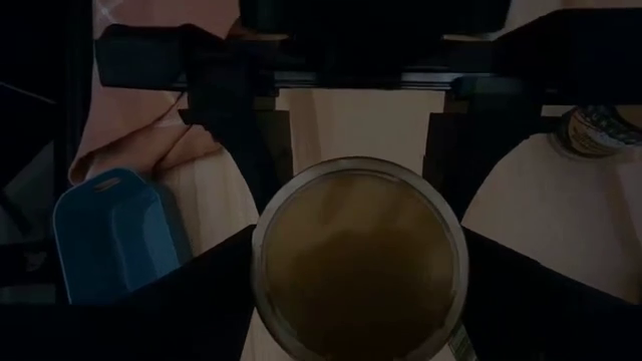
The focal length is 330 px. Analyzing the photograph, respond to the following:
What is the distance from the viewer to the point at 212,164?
13.97 inches

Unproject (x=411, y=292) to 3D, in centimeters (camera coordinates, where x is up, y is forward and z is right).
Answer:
(-2.9, 8.8, 2.4)

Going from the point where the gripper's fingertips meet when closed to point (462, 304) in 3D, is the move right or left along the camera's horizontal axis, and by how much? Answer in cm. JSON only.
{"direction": "right", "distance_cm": 2.6}

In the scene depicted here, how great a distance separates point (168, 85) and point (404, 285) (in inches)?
3.78

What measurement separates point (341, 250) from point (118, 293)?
0.349 m

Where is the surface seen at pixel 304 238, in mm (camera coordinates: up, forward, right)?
(-16, 93, -5)

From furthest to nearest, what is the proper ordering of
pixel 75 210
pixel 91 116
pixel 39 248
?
1. pixel 39 248
2. pixel 91 116
3. pixel 75 210

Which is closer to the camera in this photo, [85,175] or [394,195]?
[394,195]

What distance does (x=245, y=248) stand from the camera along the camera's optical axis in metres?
0.085

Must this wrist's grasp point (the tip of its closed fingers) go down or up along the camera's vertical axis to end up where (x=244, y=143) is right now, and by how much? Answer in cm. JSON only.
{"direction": "up", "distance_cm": 3.4}

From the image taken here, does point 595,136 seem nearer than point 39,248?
Yes

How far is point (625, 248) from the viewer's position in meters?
0.267

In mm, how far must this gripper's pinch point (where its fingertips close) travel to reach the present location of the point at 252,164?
48

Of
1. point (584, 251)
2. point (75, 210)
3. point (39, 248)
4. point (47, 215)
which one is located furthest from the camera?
point (47, 215)

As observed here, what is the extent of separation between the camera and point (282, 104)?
346 mm

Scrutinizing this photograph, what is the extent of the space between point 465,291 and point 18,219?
1.963 meters

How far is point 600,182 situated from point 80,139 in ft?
1.736

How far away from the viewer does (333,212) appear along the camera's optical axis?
9.4cm

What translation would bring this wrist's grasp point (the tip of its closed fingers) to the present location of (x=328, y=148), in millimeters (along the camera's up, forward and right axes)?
(54, 220, -5)

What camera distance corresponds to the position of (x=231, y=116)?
0.360 ft

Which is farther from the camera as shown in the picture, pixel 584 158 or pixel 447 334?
pixel 584 158

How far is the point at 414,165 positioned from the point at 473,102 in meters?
0.205

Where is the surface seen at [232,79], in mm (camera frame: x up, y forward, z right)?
(35, 111, -31)

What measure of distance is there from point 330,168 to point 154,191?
0.931ft

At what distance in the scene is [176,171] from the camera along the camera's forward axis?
1.191ft

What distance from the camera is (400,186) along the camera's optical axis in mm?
92

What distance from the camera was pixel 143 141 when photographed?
35.5 centimetres
